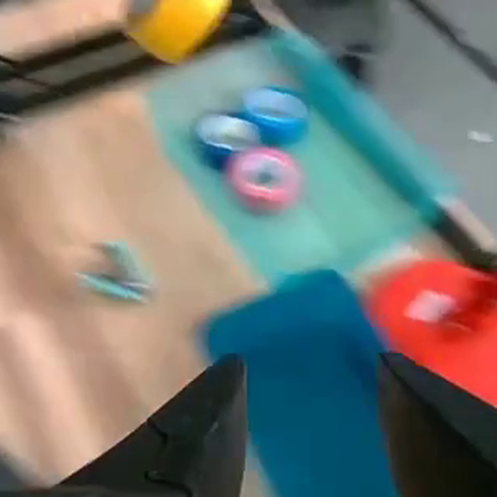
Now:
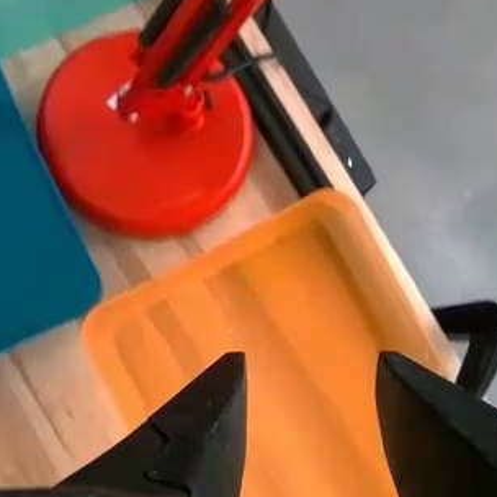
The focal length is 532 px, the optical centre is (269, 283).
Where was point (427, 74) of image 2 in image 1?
out of view
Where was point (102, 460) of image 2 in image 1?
on the gripper
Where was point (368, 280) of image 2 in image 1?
out of view
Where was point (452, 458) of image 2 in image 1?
on the gripper
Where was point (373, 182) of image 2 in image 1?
out of view
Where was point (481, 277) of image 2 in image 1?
out of view
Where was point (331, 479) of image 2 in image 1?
out of view
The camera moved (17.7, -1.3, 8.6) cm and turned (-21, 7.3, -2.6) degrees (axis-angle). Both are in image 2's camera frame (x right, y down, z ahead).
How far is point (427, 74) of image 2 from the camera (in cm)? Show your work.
In image 1: out of view, so can't triangulate
Depth by eye ≈ 141.5 cm
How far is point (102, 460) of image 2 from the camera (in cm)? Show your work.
In image 1: it moves with the camera, so can't triangulate
Depth by eye ≈ 6.4 cm
